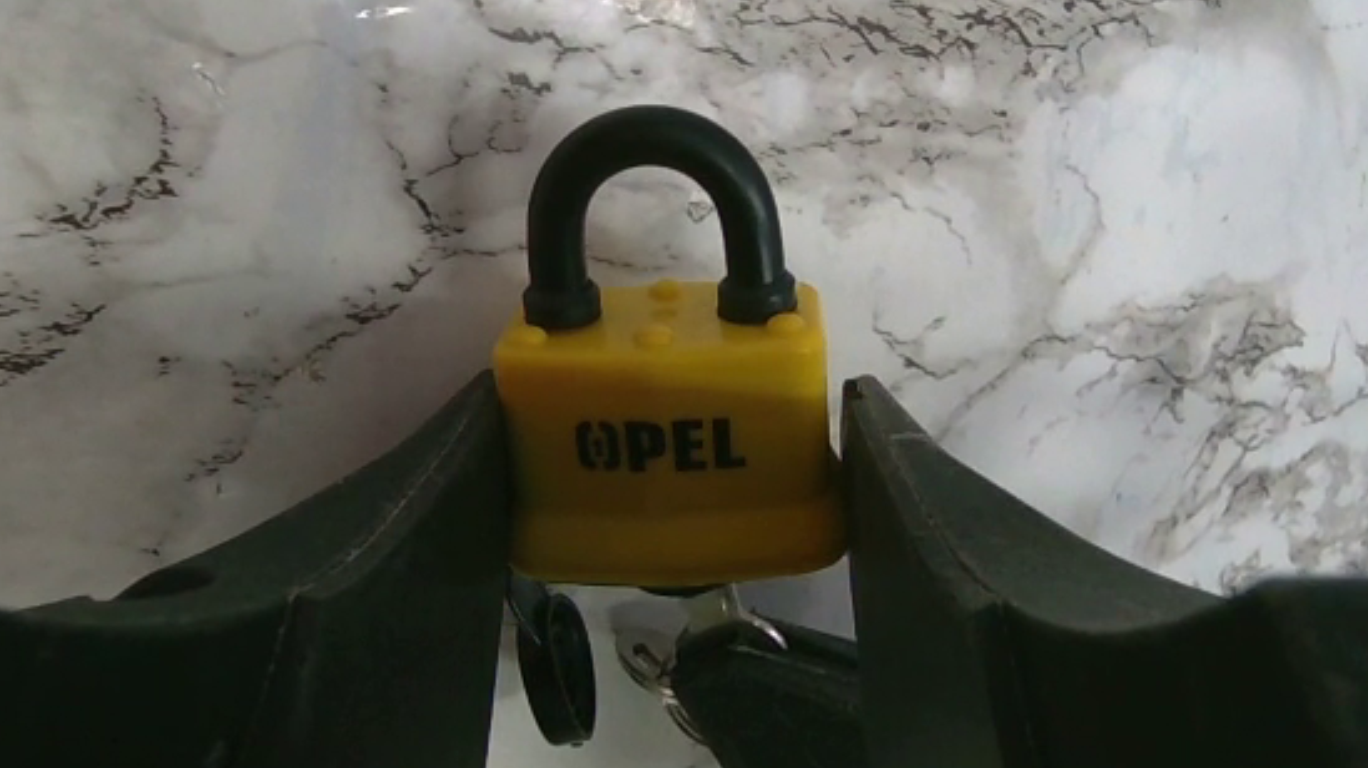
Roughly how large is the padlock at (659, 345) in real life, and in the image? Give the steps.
Real span: about 6.3 cm
Edges: (638, 107), (682, 586)
Apparent span = sqrt((682 - 638)^2 + (586 - 107)^2) = 481 px
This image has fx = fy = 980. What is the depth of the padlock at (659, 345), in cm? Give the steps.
Distance = focal length * real span / apparent span = 980 * 6.3 / 481 = 12.8 cm
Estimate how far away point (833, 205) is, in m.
0.180
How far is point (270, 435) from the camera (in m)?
0.135
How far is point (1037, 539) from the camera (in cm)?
8.6
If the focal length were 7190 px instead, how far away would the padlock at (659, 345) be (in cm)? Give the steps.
Distance = focal length * real span / apparent span = 7190 * 6.3 / 481 = 94.2 cm
